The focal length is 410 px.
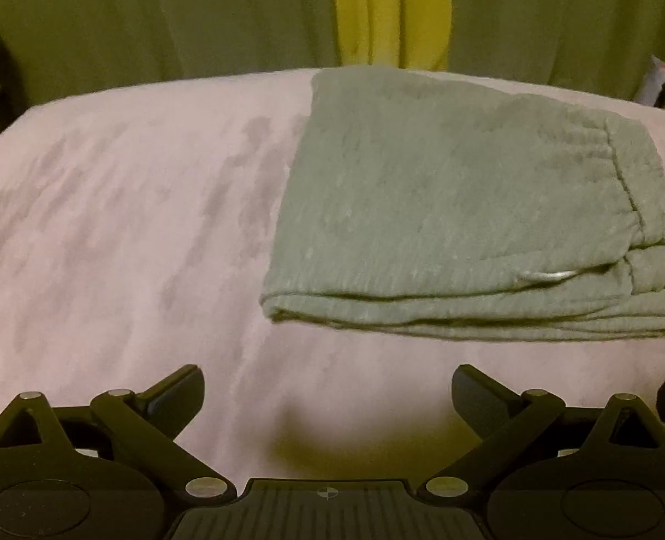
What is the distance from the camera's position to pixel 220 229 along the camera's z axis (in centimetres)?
34.9

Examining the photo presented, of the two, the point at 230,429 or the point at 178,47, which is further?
the point at 178,47

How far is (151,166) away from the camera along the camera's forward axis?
0.412 m

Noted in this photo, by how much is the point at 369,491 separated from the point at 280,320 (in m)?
0.241

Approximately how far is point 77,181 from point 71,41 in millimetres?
1247

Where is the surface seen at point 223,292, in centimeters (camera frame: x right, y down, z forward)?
(-8.7, 1.8, 31.3)

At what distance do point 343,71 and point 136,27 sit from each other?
120.6 centimetres

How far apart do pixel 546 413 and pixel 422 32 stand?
1284mm

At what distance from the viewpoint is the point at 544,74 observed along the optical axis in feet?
3.549

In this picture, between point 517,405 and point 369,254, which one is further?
point 369,254

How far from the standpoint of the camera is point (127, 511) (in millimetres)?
50

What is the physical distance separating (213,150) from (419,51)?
100.0 cm

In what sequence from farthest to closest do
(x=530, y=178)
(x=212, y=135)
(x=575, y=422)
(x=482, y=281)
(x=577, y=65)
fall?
1. (x=577, y=65)
2. (x=212, y=135)
3. (x=530, y=178)
4. (x=482, y=281)
5. (x=575, y=422)

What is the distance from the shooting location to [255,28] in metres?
1.124

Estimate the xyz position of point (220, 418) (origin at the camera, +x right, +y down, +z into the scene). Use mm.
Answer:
(-78, 103, 260)

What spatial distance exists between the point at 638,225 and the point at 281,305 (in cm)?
27.6

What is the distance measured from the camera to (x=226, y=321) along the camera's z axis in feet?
0.982

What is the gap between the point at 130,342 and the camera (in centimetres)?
29.5

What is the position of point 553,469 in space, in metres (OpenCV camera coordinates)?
(0.041, 0.037, 0.060)

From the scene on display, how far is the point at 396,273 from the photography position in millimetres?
258

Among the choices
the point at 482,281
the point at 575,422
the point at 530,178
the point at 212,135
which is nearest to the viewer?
the point at 575,422

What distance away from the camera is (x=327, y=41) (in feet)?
3.768

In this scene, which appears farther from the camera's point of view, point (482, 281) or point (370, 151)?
point (370, 151)
